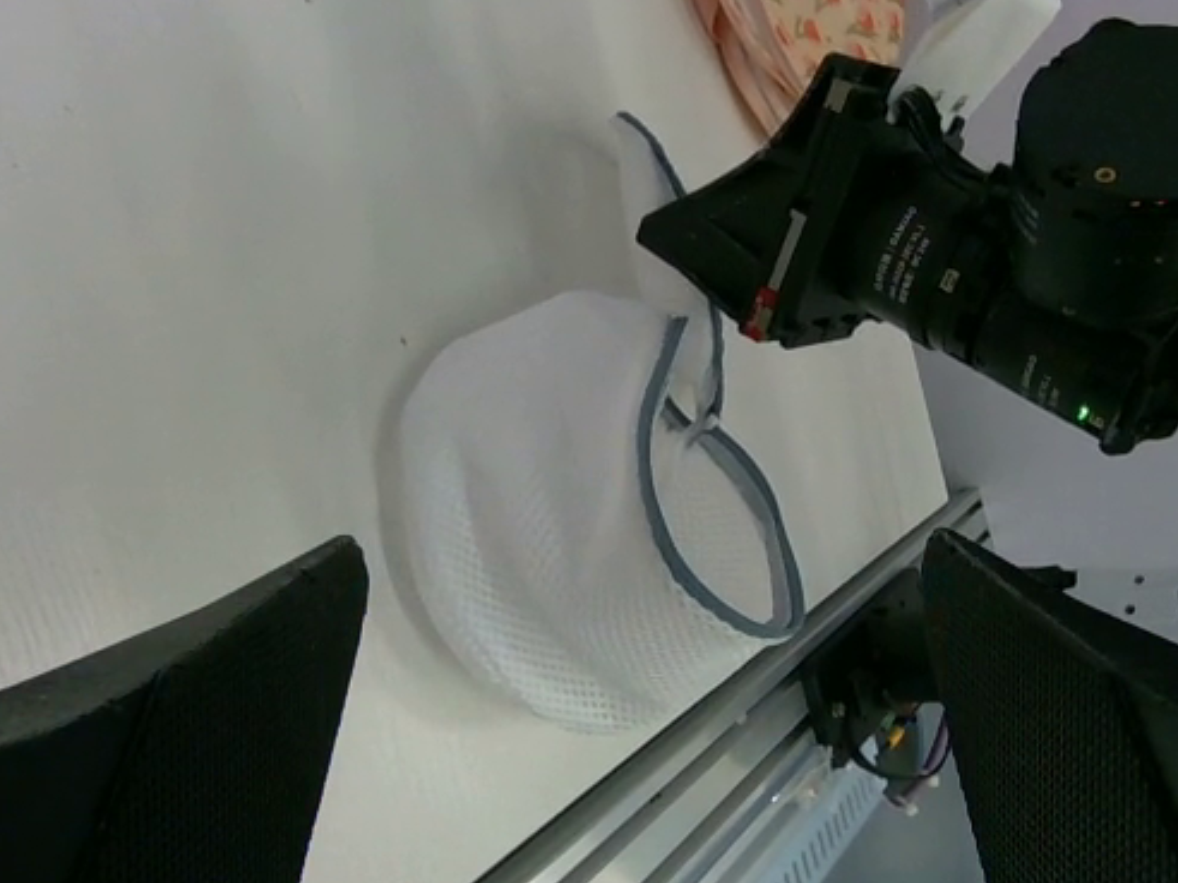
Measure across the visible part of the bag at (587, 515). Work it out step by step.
Physical span ≈ 16.3 cm
Endpoints: (525, 309), (650, 720)
Span in pixels = sqrt((650 - 525)^2 + (720 - 309)^2) = 430 px
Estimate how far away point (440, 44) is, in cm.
41.8
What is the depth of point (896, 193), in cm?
30.6
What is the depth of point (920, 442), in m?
0.805
